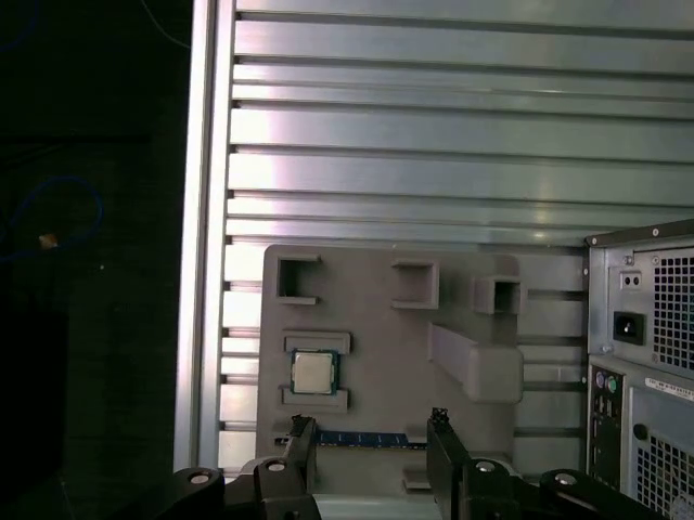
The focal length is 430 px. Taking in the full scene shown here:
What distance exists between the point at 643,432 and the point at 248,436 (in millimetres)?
299

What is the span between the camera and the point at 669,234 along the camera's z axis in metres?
0.28

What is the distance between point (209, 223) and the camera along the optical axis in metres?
0.37

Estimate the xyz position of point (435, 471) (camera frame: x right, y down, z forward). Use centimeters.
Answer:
(2.6, 6.2, 12.8)

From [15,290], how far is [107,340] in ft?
0.97

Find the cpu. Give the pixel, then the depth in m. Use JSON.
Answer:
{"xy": [313, 374], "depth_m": 0.345}

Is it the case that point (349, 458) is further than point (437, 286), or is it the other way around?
point (349, 458)

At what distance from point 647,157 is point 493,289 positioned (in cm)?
20.3

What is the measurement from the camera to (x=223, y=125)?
37.2 cm

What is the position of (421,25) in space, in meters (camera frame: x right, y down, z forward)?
(0.066, -0.214, 0.380)

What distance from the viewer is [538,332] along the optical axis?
37.2cm

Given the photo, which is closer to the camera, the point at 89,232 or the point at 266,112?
the point at 266,112

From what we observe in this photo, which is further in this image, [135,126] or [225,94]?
[135,126]

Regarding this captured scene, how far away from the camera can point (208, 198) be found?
1.226 ft

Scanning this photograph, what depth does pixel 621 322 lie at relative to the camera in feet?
1.12

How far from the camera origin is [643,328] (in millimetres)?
319

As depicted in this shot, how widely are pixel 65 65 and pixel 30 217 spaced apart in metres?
0.45

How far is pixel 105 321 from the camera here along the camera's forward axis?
1.20 m
